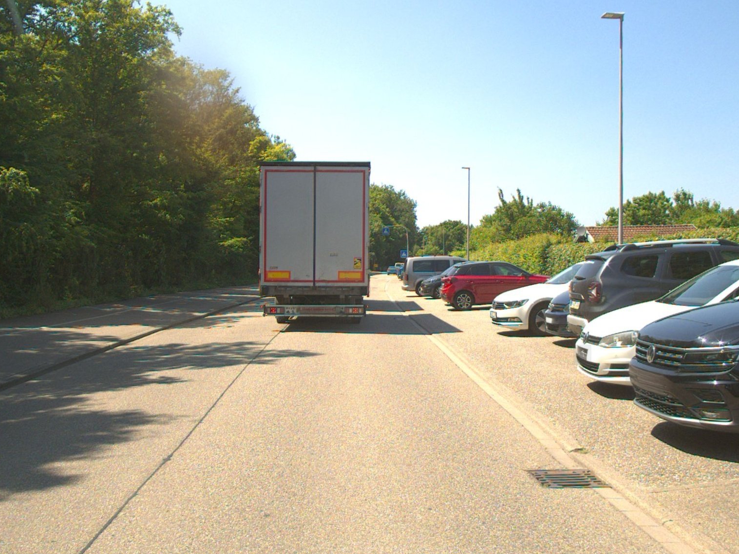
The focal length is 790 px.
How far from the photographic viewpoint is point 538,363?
38.0 feet

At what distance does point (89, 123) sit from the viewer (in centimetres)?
3053

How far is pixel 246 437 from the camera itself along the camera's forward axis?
6840 millimetres

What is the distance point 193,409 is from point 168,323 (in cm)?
1298

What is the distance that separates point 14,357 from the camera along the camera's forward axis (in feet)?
41.2

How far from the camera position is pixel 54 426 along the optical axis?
754 centimetres

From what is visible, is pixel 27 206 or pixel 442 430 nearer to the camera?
pixel 442 430

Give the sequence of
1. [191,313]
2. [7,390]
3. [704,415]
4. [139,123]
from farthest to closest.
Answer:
1. [139,123]
2. [191,313]
3. [7,390]
4. [704,415]

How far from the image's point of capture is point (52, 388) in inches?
401

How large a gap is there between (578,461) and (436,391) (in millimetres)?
3109

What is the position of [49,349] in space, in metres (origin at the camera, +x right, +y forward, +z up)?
(-5.64, 13.76, -1.22)

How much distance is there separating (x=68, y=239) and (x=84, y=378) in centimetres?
1719

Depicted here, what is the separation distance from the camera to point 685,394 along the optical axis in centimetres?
636

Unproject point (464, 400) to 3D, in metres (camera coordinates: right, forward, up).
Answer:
(1.08, 8.93, -1.34)

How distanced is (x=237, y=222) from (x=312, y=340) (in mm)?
42993

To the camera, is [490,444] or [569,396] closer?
[490,444]

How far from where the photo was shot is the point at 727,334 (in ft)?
20.1

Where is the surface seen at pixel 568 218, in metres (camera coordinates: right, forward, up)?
(11.20, 44.49, 3.15)

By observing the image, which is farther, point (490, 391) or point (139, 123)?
point (139, 123)

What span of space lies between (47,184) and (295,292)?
8126 millimetres

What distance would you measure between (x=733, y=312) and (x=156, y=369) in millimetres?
7969

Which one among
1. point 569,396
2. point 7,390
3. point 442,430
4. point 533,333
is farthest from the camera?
point 533,333

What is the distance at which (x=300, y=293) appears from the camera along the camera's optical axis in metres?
19.7
